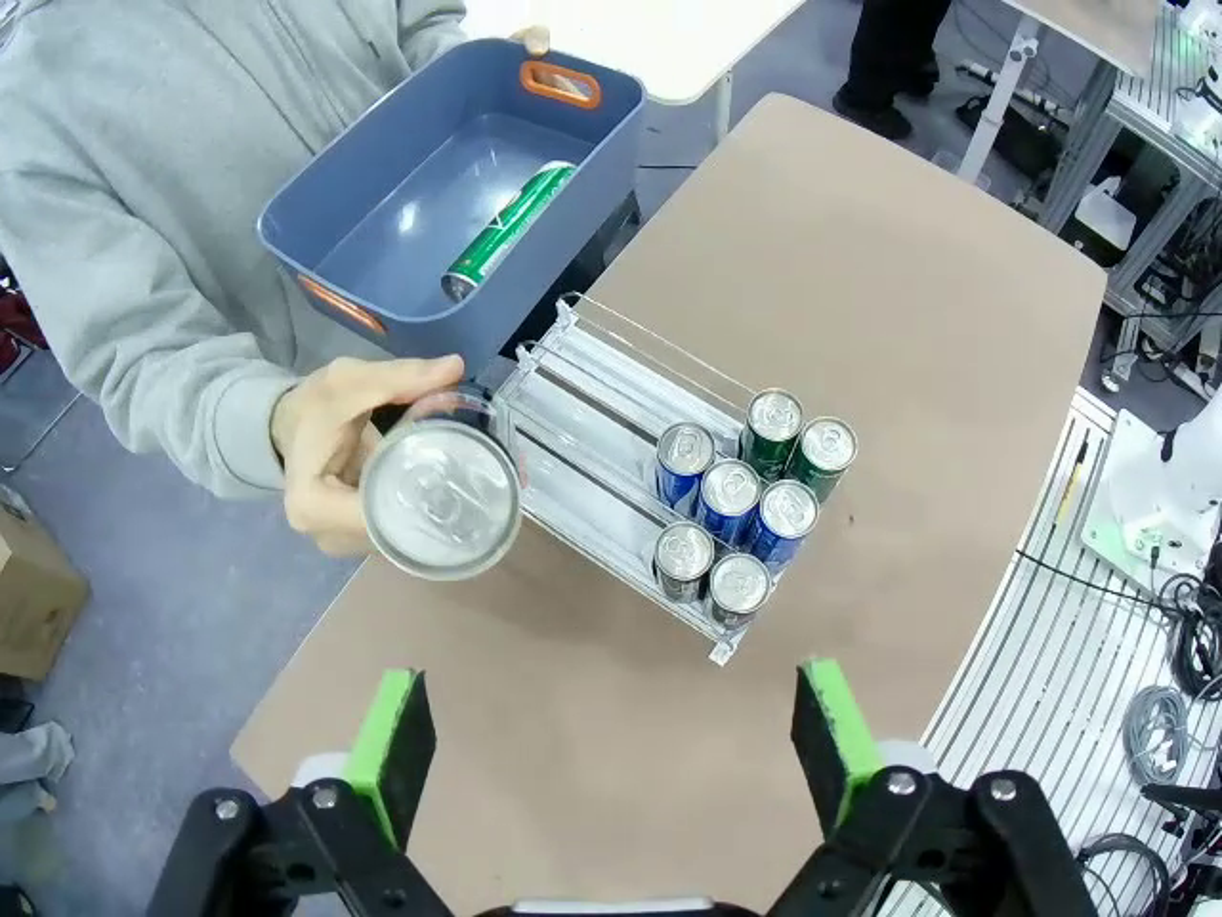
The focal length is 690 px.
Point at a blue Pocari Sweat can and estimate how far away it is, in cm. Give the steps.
Pixel: (684, 447)
Endpoints: (658, 457), (701, 474)
Size in pixels = √((701 − 658)² + (474 − 457)²) = 46 px
Real size ≈ 4.0 cm
Distance from the camera = focal length × real size ÷ size in pixels = 690 × 4.0 ÷ 46 = 60.0 cm
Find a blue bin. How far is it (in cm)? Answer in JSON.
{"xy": [388, 205], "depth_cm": 58.5}
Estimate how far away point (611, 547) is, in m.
0.707
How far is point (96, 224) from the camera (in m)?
0.419
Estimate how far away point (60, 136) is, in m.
0.373
